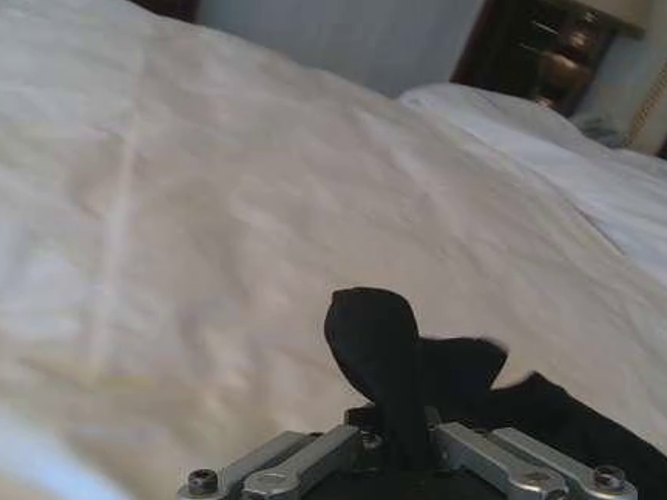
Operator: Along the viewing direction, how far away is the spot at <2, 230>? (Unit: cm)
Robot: 39.6
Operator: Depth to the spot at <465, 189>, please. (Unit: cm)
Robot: 87.6
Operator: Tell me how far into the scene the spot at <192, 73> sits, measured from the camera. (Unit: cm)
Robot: 92.4
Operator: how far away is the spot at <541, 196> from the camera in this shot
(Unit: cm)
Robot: 105.6
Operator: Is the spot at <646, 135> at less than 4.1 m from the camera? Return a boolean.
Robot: true
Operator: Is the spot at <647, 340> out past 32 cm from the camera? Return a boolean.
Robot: true
